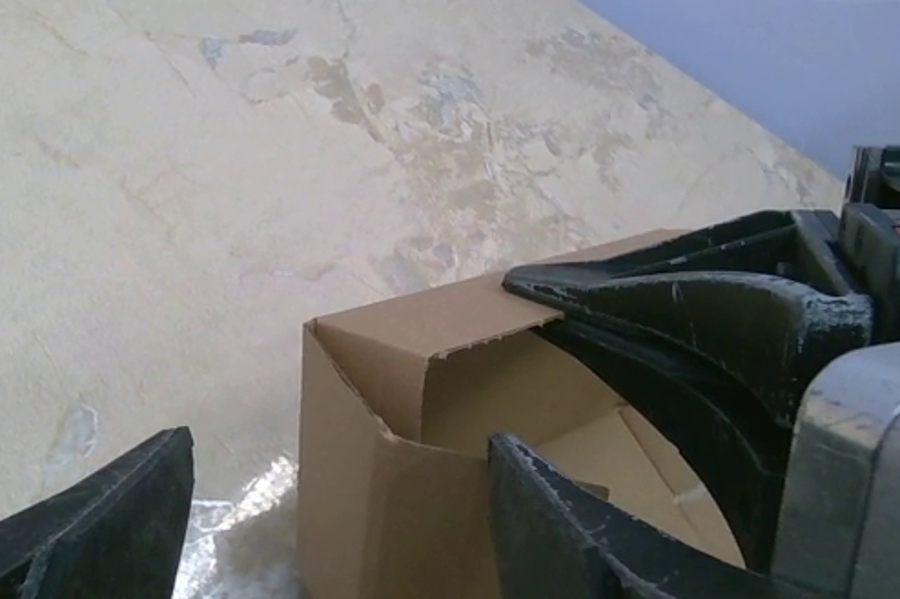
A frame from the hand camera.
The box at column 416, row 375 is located 31 mm from the end effector's fingertips.
